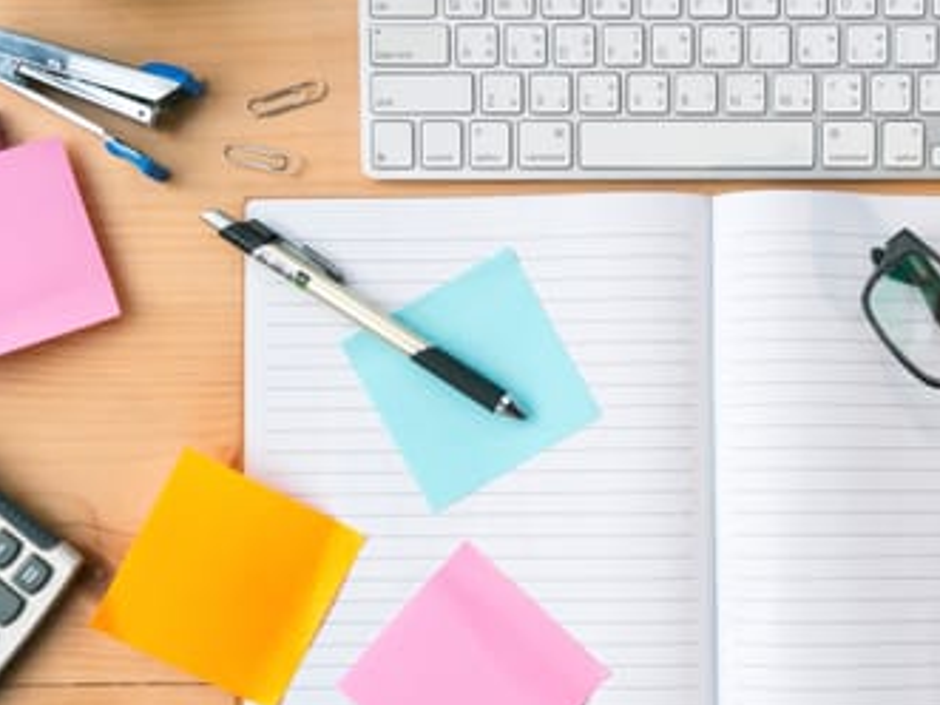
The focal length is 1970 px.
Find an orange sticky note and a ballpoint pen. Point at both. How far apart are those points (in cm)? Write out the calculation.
Orange sticky note: at (228, 581), depth: about 76.1 cm
Ballpoint pen: at (356, 308), depth: about 75.3 cm
Difference in the image plane: about 11.7 cm
Depth difference = 76.1 - 75.3 = 0.8 cm
Total distance = sqrt(difference in the image plane^2 + depth difference^2) = sqrt(11.7^2 + 0.8^2) = 11.7 cm
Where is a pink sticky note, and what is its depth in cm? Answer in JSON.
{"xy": [472, 680], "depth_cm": 75.9}
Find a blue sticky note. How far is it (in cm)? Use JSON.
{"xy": [492, 351], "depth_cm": 76.3}
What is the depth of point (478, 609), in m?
0.759
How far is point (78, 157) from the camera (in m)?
0.770
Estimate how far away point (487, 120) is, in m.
0.762
